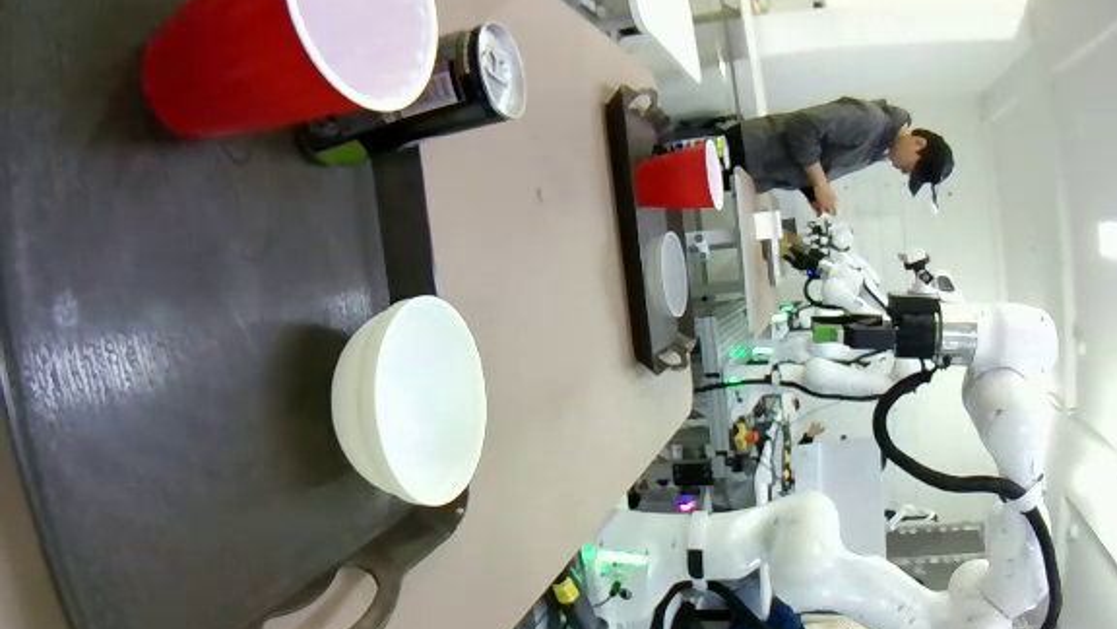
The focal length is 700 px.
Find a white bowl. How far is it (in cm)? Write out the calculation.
Position in the image: (412, 400)
Endpoints: (408, 299), (408, 501)
Size in pixels = 501 − 299 = 202 px
True size ≈ 10.2 cm
Distance from the camera = focal length × true size / size in pixels = 700 × 10.2 / 202 = 35.3 cm
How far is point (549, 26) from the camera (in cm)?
69.1
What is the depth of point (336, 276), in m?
0.377
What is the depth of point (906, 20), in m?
3.459
